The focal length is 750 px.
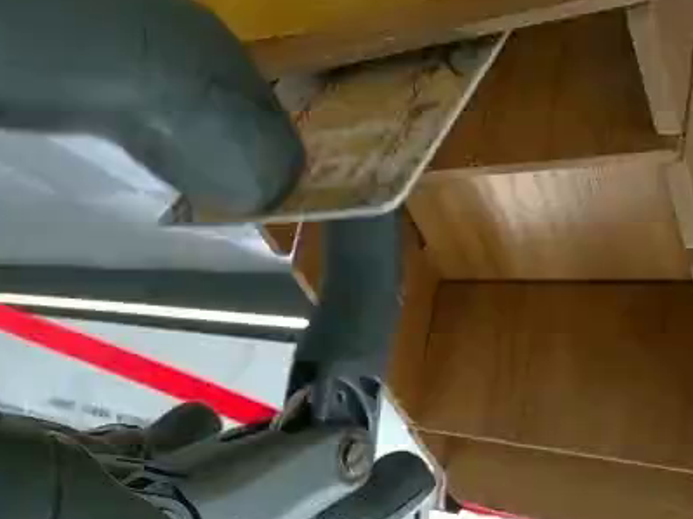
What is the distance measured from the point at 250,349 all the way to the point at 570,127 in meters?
3.448

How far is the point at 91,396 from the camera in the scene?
13.291 feet

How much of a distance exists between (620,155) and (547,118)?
0.056 feet

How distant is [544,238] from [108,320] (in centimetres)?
428.3

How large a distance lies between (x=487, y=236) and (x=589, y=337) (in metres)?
0.042

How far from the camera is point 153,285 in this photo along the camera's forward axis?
4.091 m

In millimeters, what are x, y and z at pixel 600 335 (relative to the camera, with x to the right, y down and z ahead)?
(74, 23, 224)

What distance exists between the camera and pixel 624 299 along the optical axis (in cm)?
22.5

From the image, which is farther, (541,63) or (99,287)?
(99,287)

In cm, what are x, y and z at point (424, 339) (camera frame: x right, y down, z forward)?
(2.6, 2.7, 25.2)

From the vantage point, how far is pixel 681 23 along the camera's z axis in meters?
0.123

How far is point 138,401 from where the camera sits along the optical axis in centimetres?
382.2

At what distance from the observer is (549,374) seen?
22.6 cm

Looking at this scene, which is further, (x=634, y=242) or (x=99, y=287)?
(x=99, y=287)

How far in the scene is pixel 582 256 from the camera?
0.225m

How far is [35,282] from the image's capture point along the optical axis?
189.03 inches
